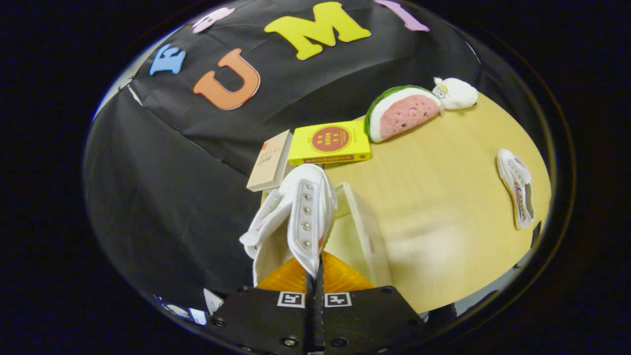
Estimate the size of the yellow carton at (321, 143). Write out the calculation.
Real span: about 25.9 cm
Edge pixels: (290, 146), (368, 139)
Span in the image = sqrt((368 - 290)^2 + (146 - 139)^2) = 78 px
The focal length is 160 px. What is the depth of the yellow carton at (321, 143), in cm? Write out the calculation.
Distance = focal length * real span / span in the image = 160 * 25.9 / 78 = 53.1 cm
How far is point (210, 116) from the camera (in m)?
0.62
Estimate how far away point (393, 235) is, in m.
0.32
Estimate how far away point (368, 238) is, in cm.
21.5
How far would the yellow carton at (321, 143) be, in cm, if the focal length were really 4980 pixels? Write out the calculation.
Distance = focal length * real span / span in the image = 4980 * 25.9 / 78 = 1653.6 cm
